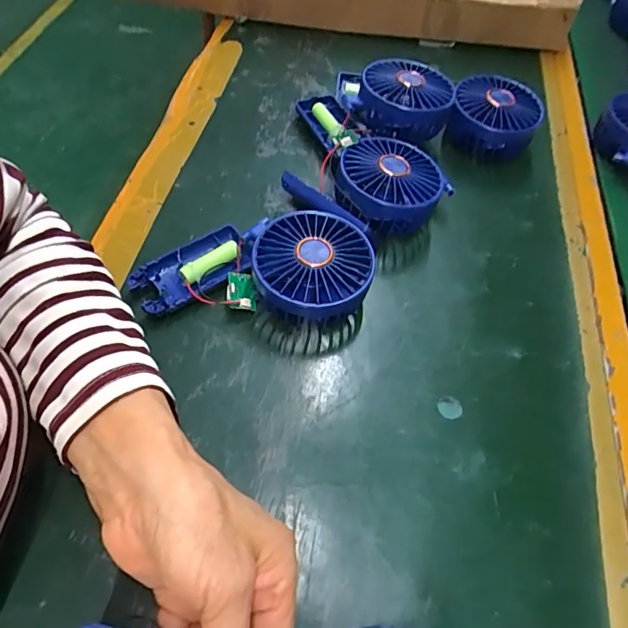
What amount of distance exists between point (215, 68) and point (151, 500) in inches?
18.69

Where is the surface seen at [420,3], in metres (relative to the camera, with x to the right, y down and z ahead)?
(0.122, -0.354, 0.541)

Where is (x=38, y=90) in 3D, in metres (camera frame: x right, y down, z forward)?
(-0.972, -0.789, 1.676)

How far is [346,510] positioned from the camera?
11.23 inches

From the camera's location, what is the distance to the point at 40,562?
0.851ft

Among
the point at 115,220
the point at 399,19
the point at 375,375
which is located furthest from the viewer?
the point at 399,19

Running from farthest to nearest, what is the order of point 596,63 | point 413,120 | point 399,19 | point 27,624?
point 596,63, point 399,19, point 413,120, point 27,624

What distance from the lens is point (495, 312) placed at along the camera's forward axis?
37.5 centimetres

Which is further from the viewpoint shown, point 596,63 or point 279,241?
point 596,63

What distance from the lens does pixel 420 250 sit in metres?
0.410

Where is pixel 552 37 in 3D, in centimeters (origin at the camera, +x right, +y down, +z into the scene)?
(29.2, -34.0, 58.2)

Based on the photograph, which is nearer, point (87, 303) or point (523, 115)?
point (87, 303)

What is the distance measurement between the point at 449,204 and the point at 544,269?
10.6 cm

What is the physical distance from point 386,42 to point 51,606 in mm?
641

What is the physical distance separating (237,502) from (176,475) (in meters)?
0.031

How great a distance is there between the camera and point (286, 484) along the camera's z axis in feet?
0.948

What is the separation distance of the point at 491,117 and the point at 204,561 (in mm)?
451

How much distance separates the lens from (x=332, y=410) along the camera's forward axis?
1.052ft

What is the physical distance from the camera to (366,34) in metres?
0.587

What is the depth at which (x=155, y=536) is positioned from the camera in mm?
191

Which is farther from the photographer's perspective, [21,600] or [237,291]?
[237,291]

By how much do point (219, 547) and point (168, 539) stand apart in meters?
0.020

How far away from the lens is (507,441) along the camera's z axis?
1.047ft
